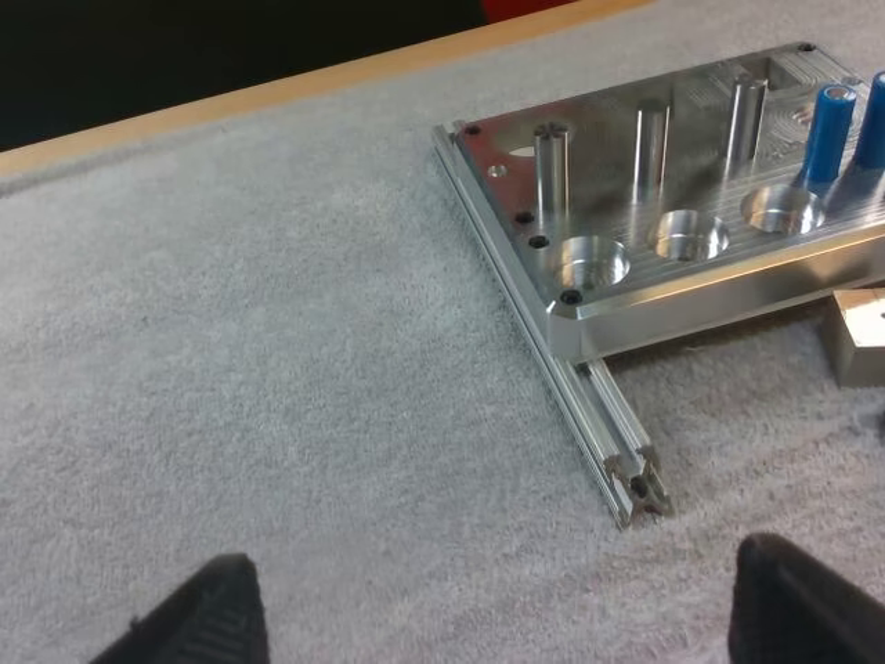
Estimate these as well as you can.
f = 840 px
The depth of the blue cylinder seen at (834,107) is 0.417 m.
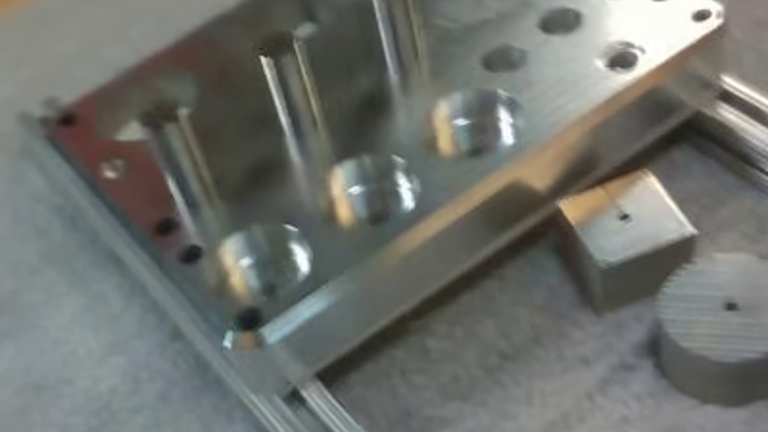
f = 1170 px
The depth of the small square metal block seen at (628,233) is 0.454 m.
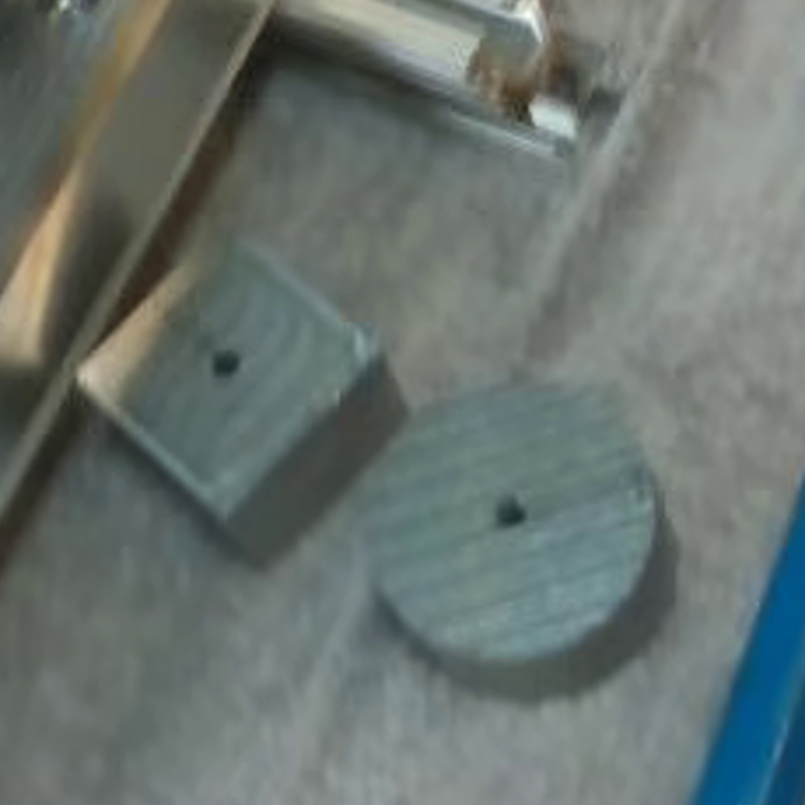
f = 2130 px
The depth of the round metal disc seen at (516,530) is 0.352 m.
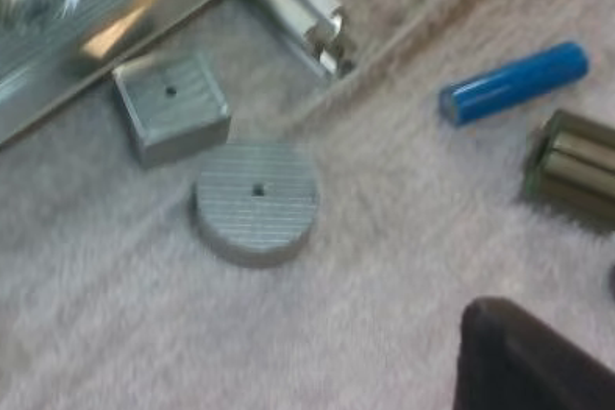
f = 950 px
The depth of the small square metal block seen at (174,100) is 0.401 m.
